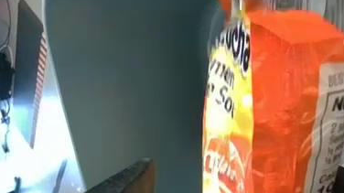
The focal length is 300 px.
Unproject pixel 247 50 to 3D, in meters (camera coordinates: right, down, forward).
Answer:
(0.018, -0.011, 0.070)

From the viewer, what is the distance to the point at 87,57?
0.183 meters

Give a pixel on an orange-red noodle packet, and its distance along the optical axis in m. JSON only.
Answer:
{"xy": [286, 135], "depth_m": 0.067}

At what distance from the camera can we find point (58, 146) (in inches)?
105.61

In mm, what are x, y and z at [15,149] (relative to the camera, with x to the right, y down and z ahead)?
(-1730, 601, 3482)

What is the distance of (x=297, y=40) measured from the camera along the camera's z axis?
0.214 feet

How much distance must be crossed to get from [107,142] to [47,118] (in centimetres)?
273.0

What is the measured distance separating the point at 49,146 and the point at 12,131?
90.0 cm

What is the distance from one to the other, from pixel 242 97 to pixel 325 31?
0.084ft

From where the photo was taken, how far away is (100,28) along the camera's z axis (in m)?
0.182

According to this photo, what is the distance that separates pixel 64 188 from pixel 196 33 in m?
2.894

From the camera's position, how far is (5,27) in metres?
2.910

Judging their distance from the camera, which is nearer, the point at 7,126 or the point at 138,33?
the point at 138,33

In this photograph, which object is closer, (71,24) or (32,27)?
(71,24)

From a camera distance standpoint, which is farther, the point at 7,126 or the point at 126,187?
the point at 7,126

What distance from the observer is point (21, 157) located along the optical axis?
134.37 inches

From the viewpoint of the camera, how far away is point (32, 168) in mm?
3243

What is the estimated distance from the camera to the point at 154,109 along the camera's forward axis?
213 millimetres
